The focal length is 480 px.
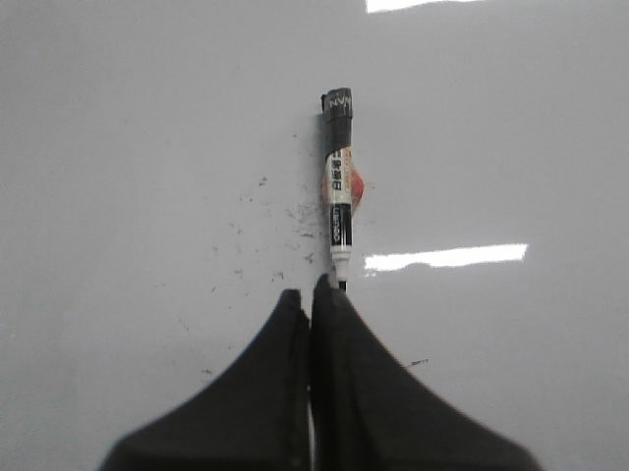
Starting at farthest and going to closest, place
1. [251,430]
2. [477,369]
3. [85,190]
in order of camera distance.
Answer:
1. [85,190]
2. [477,369]
3. [251,430]

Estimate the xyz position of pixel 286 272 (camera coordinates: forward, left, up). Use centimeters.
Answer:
(33.9, 2.0, -4.1)

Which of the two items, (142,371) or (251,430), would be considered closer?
(251,430)

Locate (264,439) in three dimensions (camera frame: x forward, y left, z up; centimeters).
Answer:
(5.9, 0.6, -2.7)

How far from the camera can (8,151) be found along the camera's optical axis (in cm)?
36.0

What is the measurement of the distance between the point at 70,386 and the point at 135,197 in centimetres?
13.6

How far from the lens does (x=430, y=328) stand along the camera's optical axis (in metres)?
0.329

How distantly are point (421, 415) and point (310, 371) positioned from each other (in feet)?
0.149

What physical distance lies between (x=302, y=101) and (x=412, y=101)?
0.081 m

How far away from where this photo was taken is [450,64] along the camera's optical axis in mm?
359

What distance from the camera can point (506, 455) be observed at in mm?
59

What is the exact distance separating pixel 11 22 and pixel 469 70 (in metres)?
0.353

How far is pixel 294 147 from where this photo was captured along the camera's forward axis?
35.4cm

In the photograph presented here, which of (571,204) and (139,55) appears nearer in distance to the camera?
(571,204)

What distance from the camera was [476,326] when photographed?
0.329 meters

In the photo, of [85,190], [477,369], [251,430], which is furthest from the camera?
[85,190]

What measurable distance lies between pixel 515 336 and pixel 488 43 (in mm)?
212

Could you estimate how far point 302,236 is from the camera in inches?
13.50

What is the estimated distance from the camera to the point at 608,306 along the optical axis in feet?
1.074

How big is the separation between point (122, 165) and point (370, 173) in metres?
0.182

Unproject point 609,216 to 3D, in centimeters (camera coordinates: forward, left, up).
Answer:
(33.7, -20.4, -0.2)

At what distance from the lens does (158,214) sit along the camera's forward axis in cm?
34.9

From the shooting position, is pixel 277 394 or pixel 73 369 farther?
pixel 73 369
